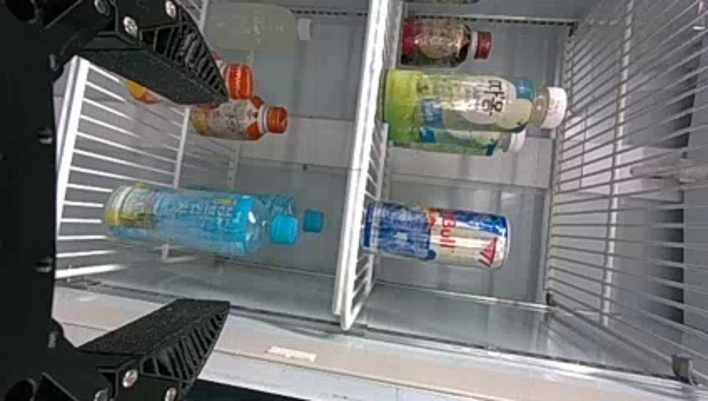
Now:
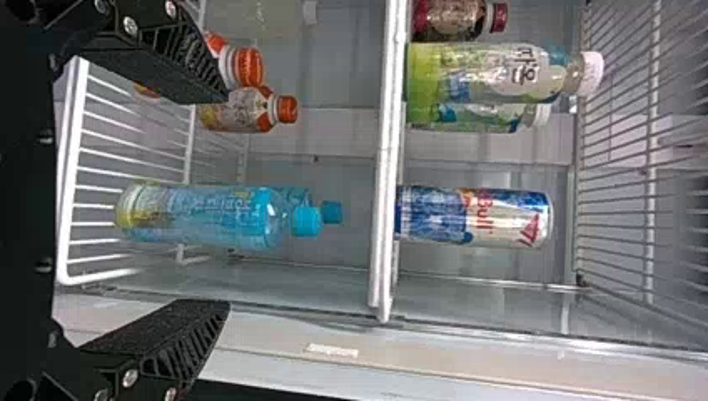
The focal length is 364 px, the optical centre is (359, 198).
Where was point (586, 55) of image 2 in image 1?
[552, 92]
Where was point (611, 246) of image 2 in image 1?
[580, 268]
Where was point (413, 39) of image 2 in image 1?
[400, 60]
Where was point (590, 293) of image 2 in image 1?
[557, 313]
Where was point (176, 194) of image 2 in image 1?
[162, 198]
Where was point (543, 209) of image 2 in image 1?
[501, 233]
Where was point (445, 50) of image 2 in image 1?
[421, 78]
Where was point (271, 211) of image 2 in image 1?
[252, 218]
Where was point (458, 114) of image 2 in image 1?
[437, 136]
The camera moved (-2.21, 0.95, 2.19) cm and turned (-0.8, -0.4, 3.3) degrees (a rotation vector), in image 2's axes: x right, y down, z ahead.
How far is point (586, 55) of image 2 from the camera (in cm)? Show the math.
Match in image 1: (552, 92)
Lens distortion: small
With the camera's turn undone = (552, 92) rotated by (0.8, 0.4, -3.3) degrees = (549, 75)
Disparity in x = 549 - 586 = -37 px
Pixels from centre = 549 - 359 = 190 px
Depth = (focal length · move right - pixels from centre · move ahead) / disparity = (364 · (-2.21) - 190 · 2.19) / (-37) = (-804.44 - 416.1) / (-37) = -1220.54 / (-37) = 33.0 cm
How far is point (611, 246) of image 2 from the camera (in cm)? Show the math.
Match in image 1: (580, 268)
Lens distortion: small
With the camera's turn undone = (580, 268) rotated by (0.8, 0.4, -3.3) degrees = (586, 250)
Disparity in x = 586 - 611 = -25 px
Pixels from centre = 586 - 359 = 227 px
Depth = (focal length · move right - pixels from centre · move ahead) / disparity = (364 · (-2.21) - 227 · 2.19) / (-25) = (-804.44 - 497.13) / (-25) = -1301.57 / (-25) = 52.1 cm
